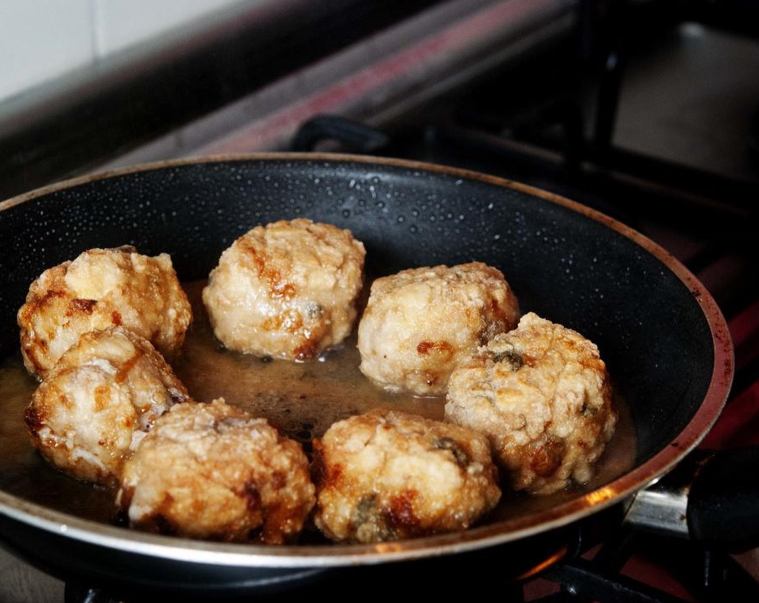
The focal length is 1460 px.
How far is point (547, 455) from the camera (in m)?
0.498
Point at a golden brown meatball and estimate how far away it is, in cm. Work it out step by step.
Location: (218, 478)
Opposite edges: (124, 467), (314, 488)
Size in the image = √((314 − 124)² + (488 − 467)²) = 191 px
Physical size ≈ 6.0 cm
Depth = focal length × physical size / size in the image = 1460 × 6.0 / 191 = 45.9 cm
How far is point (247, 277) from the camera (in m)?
0.557
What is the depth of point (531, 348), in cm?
51.7
